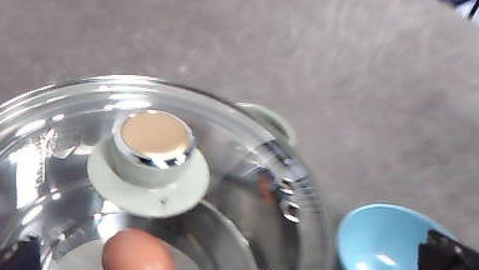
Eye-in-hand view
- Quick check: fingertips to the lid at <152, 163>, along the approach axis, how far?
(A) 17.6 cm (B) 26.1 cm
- (A)
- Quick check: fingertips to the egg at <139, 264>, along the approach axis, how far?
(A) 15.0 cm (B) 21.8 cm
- (B)
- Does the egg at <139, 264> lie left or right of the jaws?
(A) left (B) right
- (A)
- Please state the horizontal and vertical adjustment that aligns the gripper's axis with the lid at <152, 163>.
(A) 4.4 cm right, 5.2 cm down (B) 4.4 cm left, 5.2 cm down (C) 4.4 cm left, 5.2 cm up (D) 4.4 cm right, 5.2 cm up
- (B)
